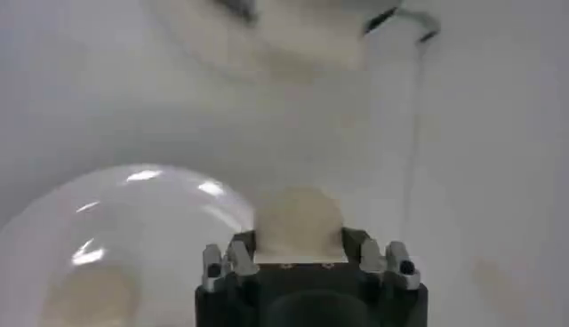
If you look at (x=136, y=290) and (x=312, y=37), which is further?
(x=136, y=290)

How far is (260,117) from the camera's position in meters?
0.387

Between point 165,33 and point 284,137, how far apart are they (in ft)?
0.635

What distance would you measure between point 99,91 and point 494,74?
67.4 centimetres

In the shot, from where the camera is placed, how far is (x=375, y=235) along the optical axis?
45.1cm

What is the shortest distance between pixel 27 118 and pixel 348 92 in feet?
1.289

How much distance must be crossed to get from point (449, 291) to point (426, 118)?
0.307 m

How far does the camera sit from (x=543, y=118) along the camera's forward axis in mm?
620

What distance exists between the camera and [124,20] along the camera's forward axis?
0.328 metres

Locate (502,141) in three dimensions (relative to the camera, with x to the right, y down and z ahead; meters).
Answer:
(0.428, -0.051, 0.567)

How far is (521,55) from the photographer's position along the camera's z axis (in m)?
0.596

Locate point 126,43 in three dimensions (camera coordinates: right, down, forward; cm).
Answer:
(-18.3, -14.1, 32.8)

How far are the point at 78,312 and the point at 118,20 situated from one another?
1.050ft

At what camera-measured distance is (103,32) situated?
32.0 centimetres

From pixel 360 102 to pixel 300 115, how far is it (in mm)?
106

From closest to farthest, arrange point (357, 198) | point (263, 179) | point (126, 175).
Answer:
point (126, 175) → point (263, 179) → point (357, 198)

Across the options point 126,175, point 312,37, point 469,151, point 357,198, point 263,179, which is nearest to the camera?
point 312,37

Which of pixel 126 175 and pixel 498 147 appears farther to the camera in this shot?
pixel 498 147

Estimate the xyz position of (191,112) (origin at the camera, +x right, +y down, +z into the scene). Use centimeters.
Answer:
(-11.6, -6.7, 35.3)

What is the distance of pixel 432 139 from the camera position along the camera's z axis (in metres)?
0.500

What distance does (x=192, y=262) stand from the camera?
0.343 metres

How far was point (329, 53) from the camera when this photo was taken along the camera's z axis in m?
0.205

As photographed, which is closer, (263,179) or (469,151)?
(263,179)
